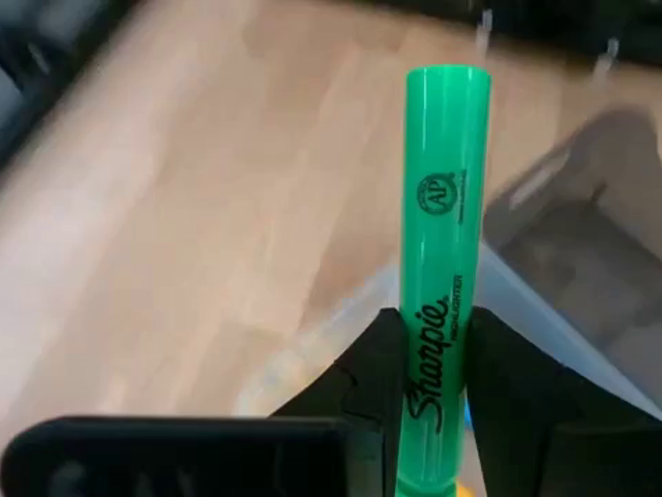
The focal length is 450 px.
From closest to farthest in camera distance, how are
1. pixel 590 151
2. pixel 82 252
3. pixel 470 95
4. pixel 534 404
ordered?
pixel 534 404 → pixel 470 95 → pixel 590 151 → pixel 82 252

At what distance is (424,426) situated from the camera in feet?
0.324

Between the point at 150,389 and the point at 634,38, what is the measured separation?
46.0 cm

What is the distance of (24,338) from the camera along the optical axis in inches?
11.71

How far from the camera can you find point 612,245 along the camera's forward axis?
295mm

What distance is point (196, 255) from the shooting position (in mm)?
316

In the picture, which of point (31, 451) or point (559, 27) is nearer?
point (31, 451)

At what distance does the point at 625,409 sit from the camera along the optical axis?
56mm

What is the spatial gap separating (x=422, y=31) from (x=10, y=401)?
414 mm

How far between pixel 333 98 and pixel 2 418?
0.308m

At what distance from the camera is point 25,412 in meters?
0.277

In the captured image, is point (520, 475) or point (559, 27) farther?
point (559, 27)

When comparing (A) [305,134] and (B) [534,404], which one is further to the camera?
(A) [305,134]

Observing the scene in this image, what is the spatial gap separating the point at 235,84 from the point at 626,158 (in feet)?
0.992

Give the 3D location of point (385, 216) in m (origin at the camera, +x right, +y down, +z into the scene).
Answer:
(0.040, -0.023, 0.321)

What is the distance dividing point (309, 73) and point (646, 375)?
0.338 metres

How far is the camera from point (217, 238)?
32.1cm

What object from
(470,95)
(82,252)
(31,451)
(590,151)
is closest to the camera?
(31,451)

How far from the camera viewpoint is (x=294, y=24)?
416mm

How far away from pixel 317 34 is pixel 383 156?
14.8cm

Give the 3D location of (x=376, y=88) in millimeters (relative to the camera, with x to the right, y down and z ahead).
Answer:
(39, -135, 378)

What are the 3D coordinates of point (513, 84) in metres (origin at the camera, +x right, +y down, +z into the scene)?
(0.158, -0.142, 0.374)

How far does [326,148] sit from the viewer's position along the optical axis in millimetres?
352
